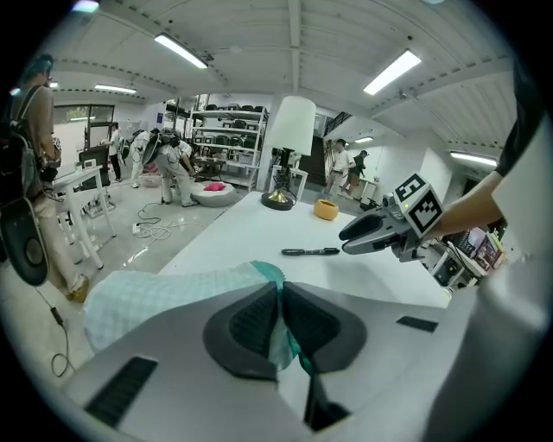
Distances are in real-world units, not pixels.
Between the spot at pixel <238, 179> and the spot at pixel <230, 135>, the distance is 1.16 m.
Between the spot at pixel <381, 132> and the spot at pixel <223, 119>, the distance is 5.03 m.
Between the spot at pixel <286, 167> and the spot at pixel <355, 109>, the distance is 3.85 m.
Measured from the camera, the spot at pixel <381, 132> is 3.23 m away.
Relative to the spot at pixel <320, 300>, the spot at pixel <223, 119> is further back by 2.85 m.
